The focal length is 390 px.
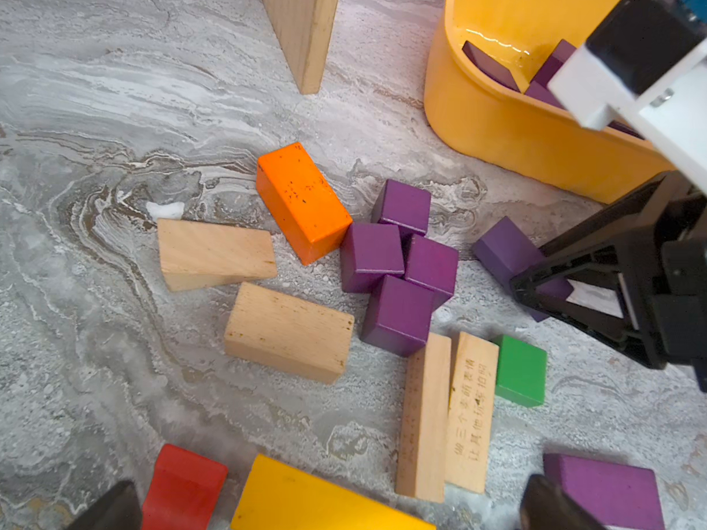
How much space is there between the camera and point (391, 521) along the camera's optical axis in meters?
0.18

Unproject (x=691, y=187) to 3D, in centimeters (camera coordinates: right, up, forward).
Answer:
(15.4, 3.3, 18.8)

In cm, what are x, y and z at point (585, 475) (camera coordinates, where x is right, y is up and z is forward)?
(12.3, -10.6, 21.2)

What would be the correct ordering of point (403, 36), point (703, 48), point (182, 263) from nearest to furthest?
point (703, 48)
point (182, 263)
point (403, 36)

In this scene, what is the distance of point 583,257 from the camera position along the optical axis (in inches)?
7.90

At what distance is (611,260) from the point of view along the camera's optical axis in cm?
18.5

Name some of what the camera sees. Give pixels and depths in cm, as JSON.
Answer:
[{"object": "yellow block", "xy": [335, 526], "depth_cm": 17.0}, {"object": "orange block", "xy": [301, 202], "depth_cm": 22.0}, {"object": "green block", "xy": [521, 369], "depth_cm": 22.9}, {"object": "red block", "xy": [175, 529], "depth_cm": 15.7}]

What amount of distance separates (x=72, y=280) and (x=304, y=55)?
19.6 cm

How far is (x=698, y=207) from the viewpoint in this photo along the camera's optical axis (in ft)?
0.57

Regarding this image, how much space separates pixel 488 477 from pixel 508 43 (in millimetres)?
340

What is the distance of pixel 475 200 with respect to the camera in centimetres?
29.3

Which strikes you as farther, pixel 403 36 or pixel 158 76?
pixel 403 36

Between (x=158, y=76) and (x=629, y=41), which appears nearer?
(x=629, y=41)

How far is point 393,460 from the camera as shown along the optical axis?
0.20 meters

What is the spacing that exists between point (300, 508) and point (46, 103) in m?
0.27

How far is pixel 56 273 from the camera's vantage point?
0.643 ft

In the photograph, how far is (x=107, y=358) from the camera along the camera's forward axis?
0.19 m

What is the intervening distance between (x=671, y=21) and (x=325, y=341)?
0.580 ft
